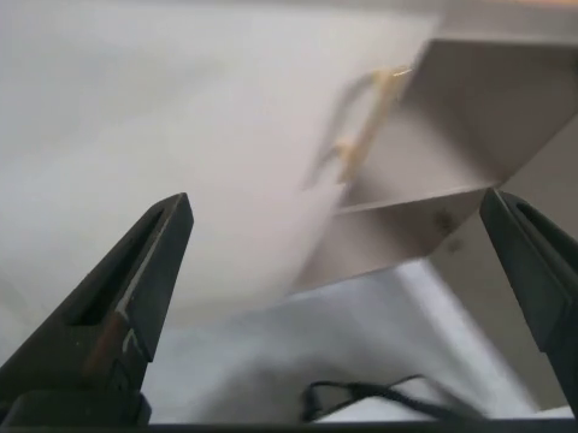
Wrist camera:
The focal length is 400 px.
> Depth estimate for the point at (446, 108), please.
I'd estimate 78.2 cm.
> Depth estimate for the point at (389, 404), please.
I'd estimate 61.7 cm.
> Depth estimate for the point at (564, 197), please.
I'd estimate 59.3 cm.
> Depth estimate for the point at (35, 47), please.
I'd estimate 17.4 cm.
